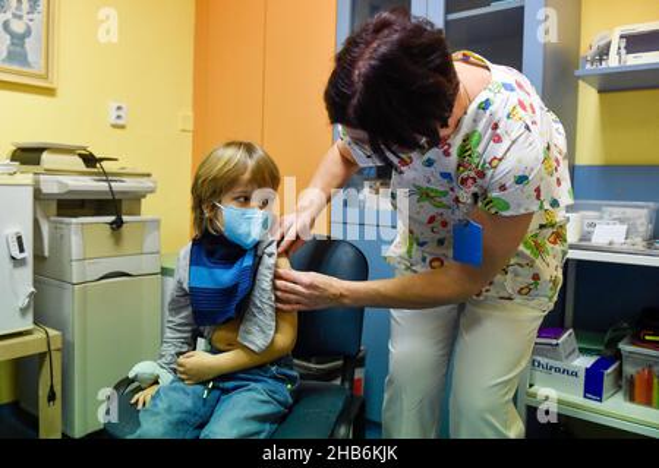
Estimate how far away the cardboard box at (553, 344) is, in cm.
156.2
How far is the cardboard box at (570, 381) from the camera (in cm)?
150.6
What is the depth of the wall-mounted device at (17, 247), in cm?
163.1
